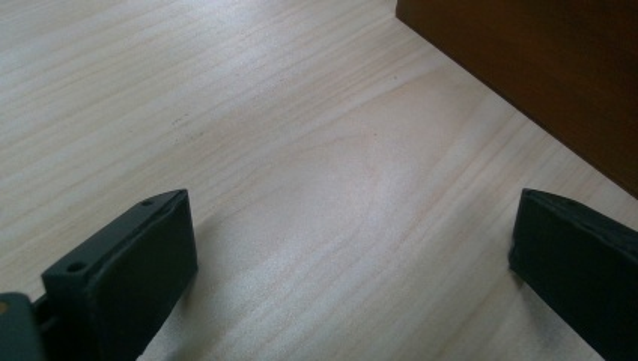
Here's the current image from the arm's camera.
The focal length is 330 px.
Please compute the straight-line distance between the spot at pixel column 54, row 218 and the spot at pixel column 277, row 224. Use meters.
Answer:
About 0.074 m
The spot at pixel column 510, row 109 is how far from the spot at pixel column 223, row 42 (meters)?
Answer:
About 0.124 m
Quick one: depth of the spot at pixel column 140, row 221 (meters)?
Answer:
About 0.068 m
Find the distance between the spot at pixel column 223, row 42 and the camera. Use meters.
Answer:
About 0.144 m
